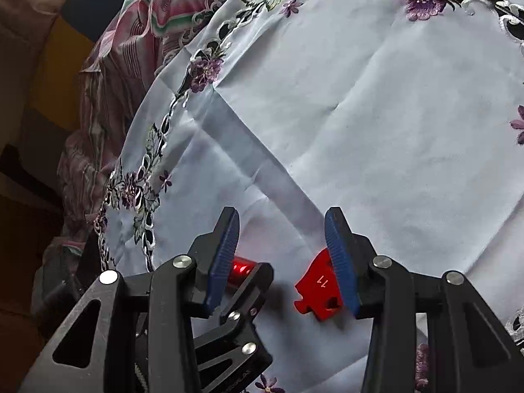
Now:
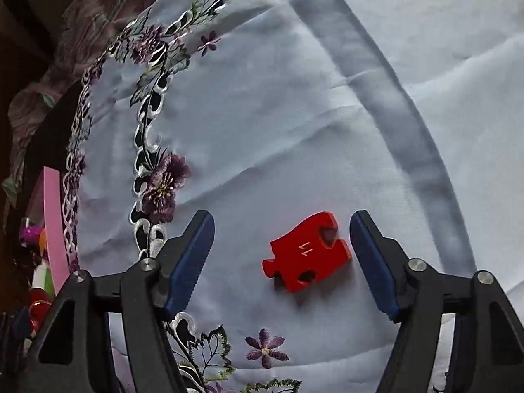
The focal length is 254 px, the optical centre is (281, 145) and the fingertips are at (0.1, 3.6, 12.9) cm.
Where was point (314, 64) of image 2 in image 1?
[230, 174]
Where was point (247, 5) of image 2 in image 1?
[178, 140]
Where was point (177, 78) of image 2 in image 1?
[156, 214]
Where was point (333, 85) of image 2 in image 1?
[245, 187]
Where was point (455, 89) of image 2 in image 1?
[328, 146]
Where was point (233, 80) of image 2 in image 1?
[190, 204]
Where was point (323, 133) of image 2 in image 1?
[247, 227]
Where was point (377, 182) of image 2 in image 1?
[290, 251]
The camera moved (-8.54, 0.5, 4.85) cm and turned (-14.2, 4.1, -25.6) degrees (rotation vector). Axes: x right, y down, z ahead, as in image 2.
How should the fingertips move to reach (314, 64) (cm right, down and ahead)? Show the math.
In image 1: (230, 174)
Lens distortion: small
Without the rotation = (230, 174) rotated by (14.2, -4.1, 25.6) degrees = (217, 83)
Parallax in x = 217 - 314 = -97 px
Pixels from centre = 217 - 281 = -64 px
Depth = (focal length * move right - pixels from centre * move ahead) / parallax = (254 * (-8.54) - (-64) * 4.85) / (-97) = (-2169.16 - (-310.4)) / (-97) = -1858.76 / (-97) = 19.2 cm
Right of the camera ~ 2.6 cm
Down from the camera ~ -6.4 cm
From the fingertips = (right, down, depth) - fingertips = (2.6, -6.4, 19.2) - (0.1, 3.6, 12.9) = (2.5, -10.0, 6.3) cm
If I closed now, would that point be between the fingertips? no
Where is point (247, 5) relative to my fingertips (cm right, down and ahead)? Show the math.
In image 1: (178, 140)
Lens distortion: significant, but it mostly cancels in the depth
Without the rotation = (178, 140) rotated by (14.2, -4.1, 25.6) degrees = (178, 23)
Parallax in x = 178 - 247 = -69 px
Pixels from centre = 178 - 281 = -103 px
Depth = (focal length * move right - pixels from centre * move ahead) / parallax = (254 * (-8.54) - (-103) * 4.85) / (-69) = (-2169.16 - (-499.55)) / (-69) = -1669.61 / (-69) = 24.2 cm
Right of the camera ~ -3.6 cm
Down from the camera ~ -15.0 cm
From the fingertips = (right, down, depth) - fingertips = (-3.6, -15.0, 24.2) - (0.1, 3.6, 12.9) = (-3.7, -18.6, 11.3) cm
If I closed now, would that point be between the fingertips? no
